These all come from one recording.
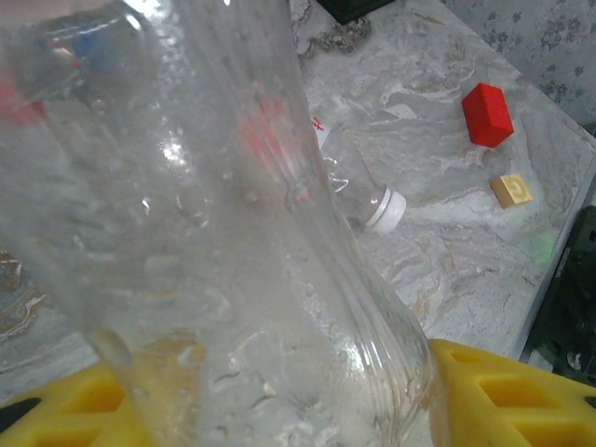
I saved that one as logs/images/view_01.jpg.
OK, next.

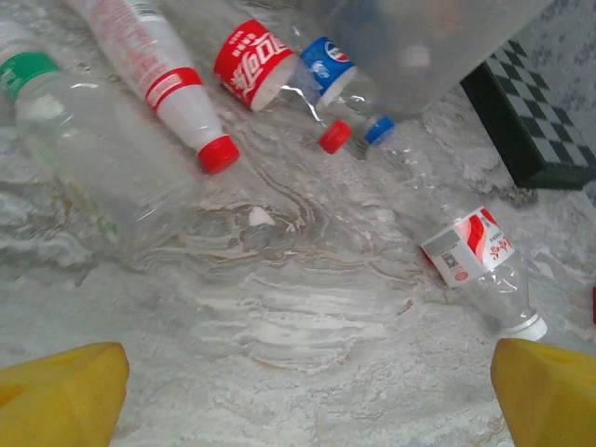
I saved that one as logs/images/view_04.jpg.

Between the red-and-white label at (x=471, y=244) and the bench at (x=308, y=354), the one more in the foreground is the bench.
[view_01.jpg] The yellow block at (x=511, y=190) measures 3.2 cm across.
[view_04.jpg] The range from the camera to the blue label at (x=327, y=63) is 34.3 cm.
